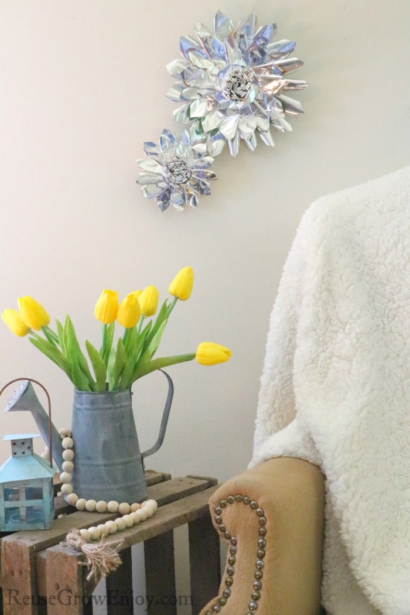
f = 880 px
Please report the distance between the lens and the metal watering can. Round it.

1.4 meters

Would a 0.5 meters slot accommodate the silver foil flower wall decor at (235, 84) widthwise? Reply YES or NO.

YES

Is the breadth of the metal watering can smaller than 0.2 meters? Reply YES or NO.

NO

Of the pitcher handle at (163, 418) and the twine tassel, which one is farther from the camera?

The pitcher handle

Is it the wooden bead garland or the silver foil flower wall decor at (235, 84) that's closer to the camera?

The wooden bead garland

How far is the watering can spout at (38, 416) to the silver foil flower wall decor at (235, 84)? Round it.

0.7 meters

